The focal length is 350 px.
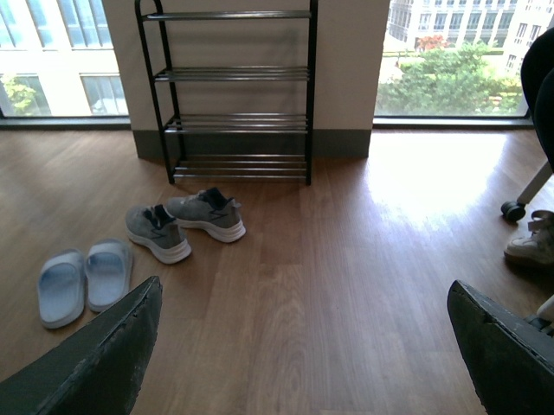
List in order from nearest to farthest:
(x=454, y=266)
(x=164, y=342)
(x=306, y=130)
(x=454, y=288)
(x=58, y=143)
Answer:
(x=454, y=288), (x=164, y=342), (x=454, y=266), (x=306, y=130), (x=58, y=143)

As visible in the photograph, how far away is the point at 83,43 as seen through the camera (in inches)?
64.28

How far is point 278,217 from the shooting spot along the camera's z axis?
1.068 m

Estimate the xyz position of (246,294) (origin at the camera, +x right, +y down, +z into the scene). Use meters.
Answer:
(-0.072, 0.192, 0.800)

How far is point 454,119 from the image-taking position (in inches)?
67.79

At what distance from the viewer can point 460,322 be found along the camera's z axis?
0.092m

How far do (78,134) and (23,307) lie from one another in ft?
3.890

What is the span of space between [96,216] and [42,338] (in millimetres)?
450

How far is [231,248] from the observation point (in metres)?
0.941

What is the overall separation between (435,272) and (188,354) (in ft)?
2.002

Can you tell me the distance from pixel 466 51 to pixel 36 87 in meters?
2.146

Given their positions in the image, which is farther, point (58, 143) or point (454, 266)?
point (58, 143)

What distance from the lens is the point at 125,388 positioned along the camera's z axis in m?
0.080

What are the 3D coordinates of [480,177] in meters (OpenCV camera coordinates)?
(0.770, -0.129, 1.294)

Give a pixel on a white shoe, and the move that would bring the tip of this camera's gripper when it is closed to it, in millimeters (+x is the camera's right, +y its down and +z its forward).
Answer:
(530, 239), offset (633, 49, 764)

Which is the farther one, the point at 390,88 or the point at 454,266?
the point at 390,88

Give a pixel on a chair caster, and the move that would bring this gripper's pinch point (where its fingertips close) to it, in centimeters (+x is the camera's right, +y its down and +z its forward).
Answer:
(512,210), offset (70.5, -2.6, 93.3)

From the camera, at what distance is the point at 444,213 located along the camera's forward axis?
1.084m

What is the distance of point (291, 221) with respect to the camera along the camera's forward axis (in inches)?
41.14

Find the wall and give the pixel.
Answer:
(346, 78)
